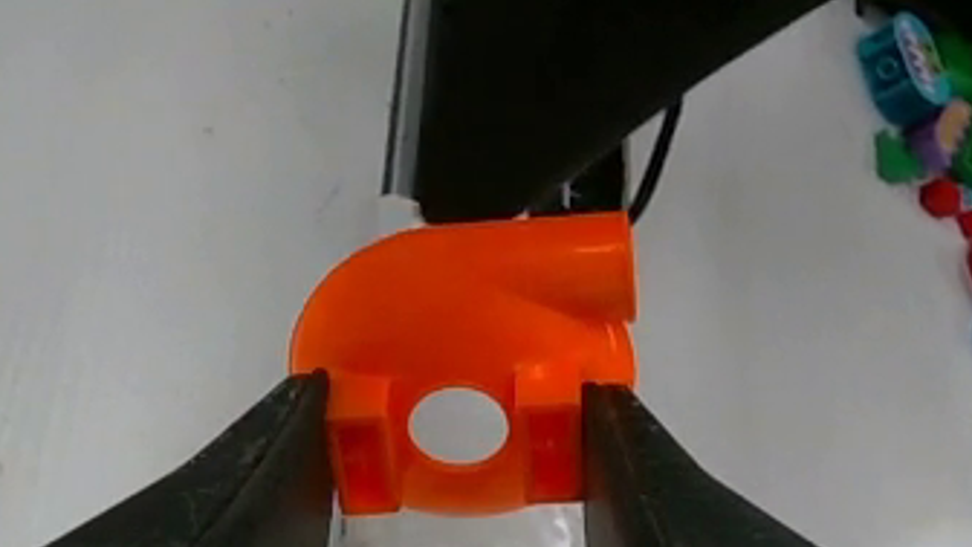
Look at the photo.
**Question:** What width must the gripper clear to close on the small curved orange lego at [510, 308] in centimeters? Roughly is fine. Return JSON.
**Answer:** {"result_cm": 4}

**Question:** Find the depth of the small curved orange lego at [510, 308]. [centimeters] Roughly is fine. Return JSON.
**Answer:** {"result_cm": 14}

